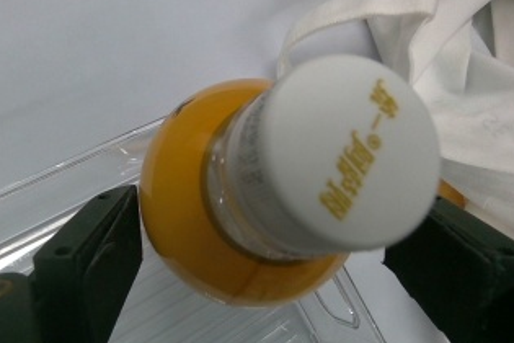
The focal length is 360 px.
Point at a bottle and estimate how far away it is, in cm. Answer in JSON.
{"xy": [289, 180], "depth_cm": 4.7}
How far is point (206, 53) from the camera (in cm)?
23.5
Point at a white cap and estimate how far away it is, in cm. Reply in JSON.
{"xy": [333, 151], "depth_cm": 4.8}
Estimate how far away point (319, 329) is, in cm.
22.9
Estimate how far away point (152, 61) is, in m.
0.225
